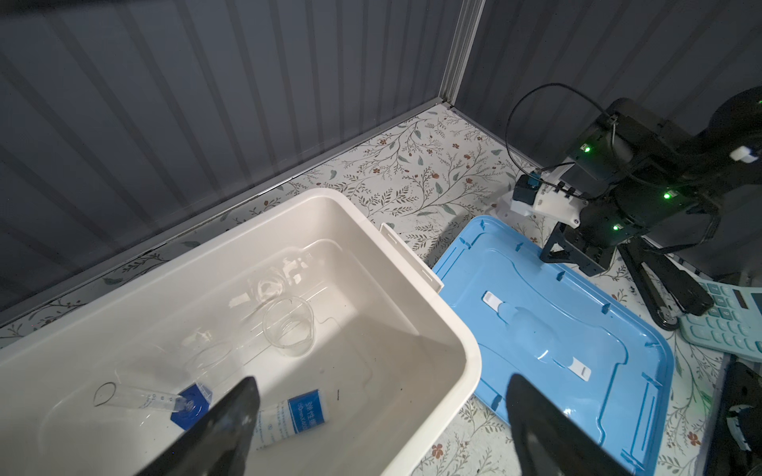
### Using the camera axes x right, y down, z forward, what are the x, y, z coordinates of the small plastic cup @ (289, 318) in cm?
(-13.1, 10.7, 38.4)

